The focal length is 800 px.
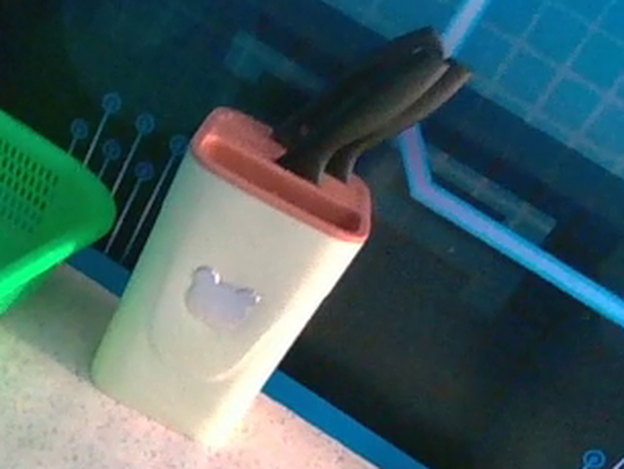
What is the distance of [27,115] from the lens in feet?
2.404

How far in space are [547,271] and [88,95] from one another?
420mm

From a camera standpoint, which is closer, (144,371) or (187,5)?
(144,371)

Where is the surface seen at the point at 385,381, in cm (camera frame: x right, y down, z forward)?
(6.4, 13.2, 72.0)

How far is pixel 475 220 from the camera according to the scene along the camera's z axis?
2.168ft

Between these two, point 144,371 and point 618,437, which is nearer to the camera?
point 144,371

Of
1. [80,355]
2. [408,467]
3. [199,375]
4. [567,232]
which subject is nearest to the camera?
[199,375]

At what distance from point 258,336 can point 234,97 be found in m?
0.233

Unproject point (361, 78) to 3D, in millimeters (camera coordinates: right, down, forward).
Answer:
(31, -103, 549)

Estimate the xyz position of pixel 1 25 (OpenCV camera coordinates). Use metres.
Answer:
(-0.285, -0.192, 0.712)

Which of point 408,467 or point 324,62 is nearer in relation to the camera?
point 324,62

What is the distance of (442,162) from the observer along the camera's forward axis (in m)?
0.655

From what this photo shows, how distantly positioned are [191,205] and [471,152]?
24.8 cm

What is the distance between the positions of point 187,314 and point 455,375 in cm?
27.4

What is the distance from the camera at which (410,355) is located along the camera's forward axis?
70.7 centimetres

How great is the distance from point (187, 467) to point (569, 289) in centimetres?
33.3

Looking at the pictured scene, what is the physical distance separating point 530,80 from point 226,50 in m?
0.241

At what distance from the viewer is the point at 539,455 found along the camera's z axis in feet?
2.313

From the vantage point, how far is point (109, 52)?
0.695 meters

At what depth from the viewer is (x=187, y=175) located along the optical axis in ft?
1.666

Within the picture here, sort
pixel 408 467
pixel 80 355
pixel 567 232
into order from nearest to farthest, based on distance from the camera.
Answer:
pixel 80 355, pixel 567 232, pixel 408 467

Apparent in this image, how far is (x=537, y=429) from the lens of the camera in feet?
2.290

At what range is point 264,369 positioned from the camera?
22.11 inches
